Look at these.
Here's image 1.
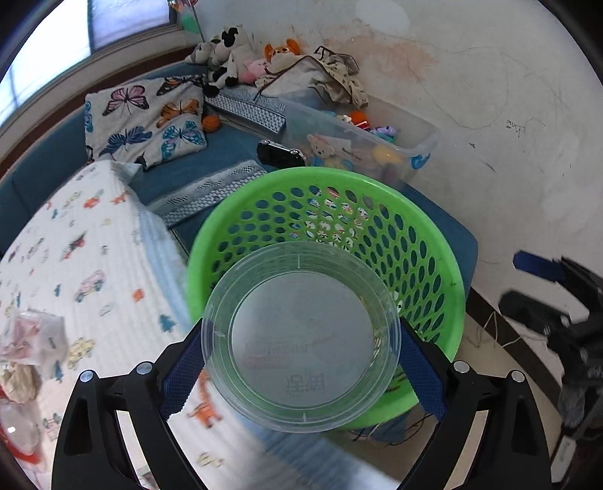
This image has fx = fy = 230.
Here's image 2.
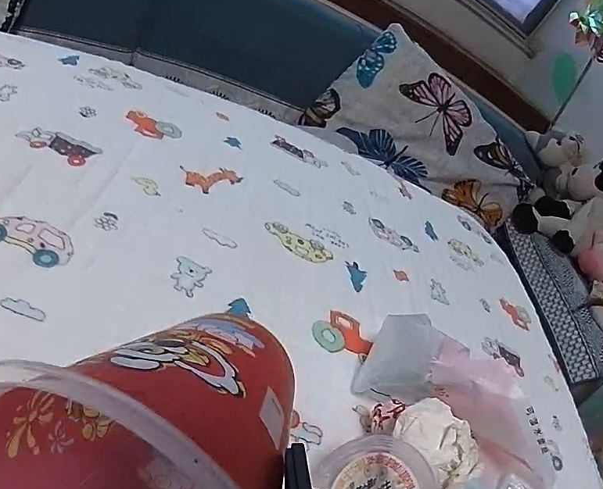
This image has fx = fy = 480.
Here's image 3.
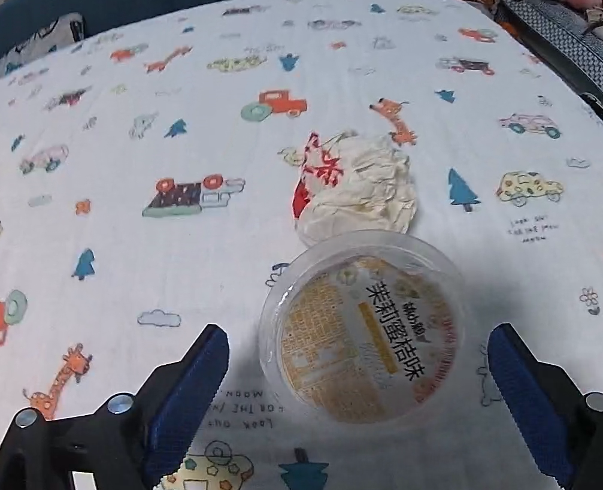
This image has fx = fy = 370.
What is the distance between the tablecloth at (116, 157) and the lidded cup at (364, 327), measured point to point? About 20.2 cm.
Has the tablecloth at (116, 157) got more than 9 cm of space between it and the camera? Yes.
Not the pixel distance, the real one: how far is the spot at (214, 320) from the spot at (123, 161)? About 13.3 cm.
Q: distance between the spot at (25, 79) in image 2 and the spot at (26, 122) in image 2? About 6.8 cm.
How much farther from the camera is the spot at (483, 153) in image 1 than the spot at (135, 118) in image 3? 25.0 cm.
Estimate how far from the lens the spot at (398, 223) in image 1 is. About 27.1 cm.
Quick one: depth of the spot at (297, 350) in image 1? About 9.8 cm.
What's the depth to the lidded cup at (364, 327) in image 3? About 10.8 cm.
